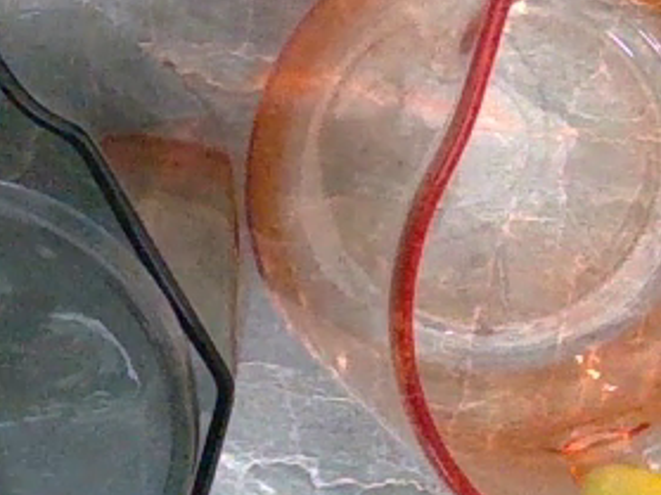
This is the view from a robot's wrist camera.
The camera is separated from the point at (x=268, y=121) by 190 millimeters.
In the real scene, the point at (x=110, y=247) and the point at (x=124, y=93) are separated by 100 millimeters, point to point.
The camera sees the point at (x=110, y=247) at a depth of 93 millimeters.
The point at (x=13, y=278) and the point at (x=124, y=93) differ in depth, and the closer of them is the point at (x=13, y=278).
